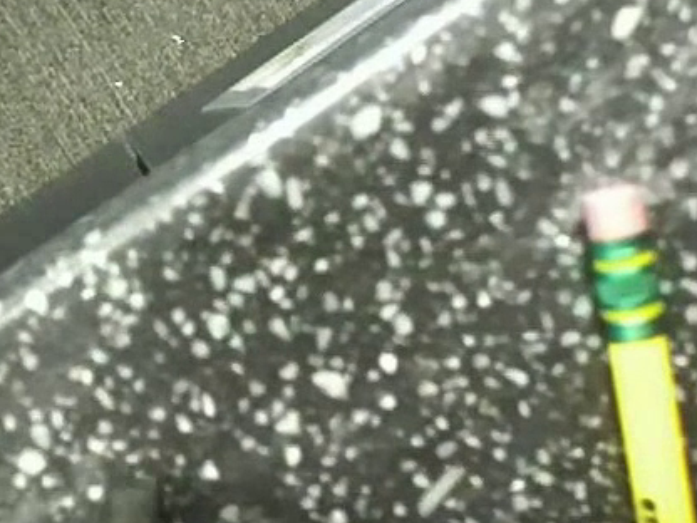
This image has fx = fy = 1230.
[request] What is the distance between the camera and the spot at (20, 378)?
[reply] 15.2 centimetres
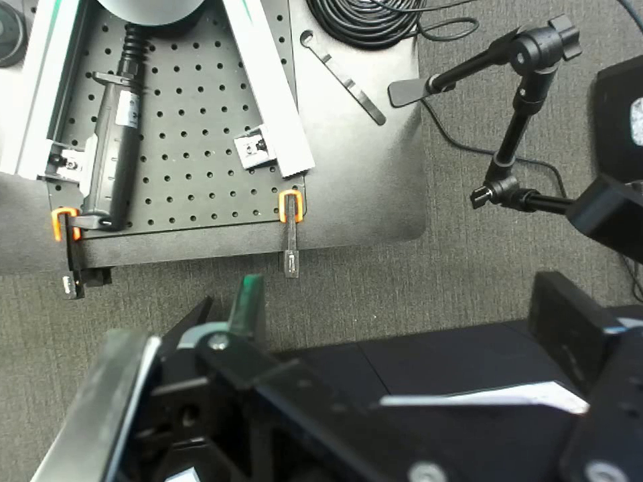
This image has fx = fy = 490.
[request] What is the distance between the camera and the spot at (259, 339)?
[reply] 13.2 centimetres
